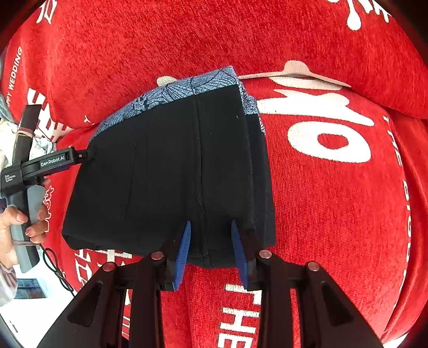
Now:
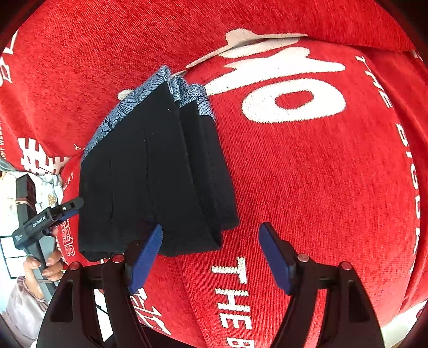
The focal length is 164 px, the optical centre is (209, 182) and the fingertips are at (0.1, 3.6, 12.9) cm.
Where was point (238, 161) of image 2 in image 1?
[277, 183]
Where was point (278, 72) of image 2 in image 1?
[322, 112]
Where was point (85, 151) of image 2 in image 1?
[103, 125]
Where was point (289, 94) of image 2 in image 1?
[329, 135]
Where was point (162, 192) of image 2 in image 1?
[213, 194]
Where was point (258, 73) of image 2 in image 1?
[304, 107]
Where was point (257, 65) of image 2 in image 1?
[305, 99]
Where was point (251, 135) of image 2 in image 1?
[293, 162]
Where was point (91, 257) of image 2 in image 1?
[78, 245]
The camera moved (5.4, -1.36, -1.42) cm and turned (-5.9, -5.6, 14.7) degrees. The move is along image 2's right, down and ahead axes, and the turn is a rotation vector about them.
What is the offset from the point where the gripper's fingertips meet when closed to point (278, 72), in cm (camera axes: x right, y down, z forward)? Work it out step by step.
Same point in image 1: (322, 112)
Lens distortion: too large to triangulate
Depth by eye ≈ 16.0 cm
Right of the camera ≈ 8.7 cm
Down from the camera ≈ -14.0 cm
Offset = (right, down, depth) − fingertips = (8.7, -14.0, 16.0) − (0.1, 3.6, 12.9) = (8.6, -17.6, 3.1) cm
Is that point where the fingertips would close? no
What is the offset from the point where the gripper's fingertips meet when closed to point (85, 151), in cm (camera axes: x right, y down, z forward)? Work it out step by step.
Same point in image 1: (103, 125)
Lens distortion: too large to triangulate
Depth by eye ≈ 22.7 cm
Right of the camera ≈ -22.0 cm
Down from the camera ≈ -5.6 cm
Offset = (right, down, depth) − fingertips = (-22.0, -5.6, 22.7) − (0.1, 3.6, 12.9) = (-22.1, -9.2, 9.8) cm
Is that point where the fingertips would close? no
